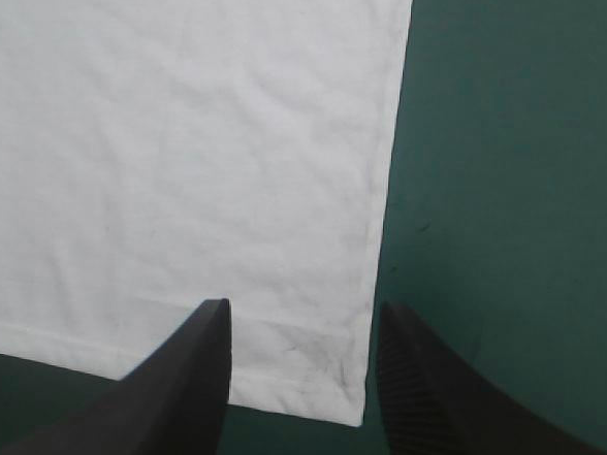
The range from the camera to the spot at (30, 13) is 391 mm.
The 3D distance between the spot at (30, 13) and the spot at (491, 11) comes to 340 mm.
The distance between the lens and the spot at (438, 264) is 308 mm.
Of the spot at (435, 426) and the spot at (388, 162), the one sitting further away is the spot at (388, 162).
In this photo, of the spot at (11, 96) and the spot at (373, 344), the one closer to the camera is the spot at (373, 344).
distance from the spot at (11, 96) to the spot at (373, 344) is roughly 324 mm
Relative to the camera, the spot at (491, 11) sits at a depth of 314 mm.
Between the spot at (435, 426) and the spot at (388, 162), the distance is 250 mm.
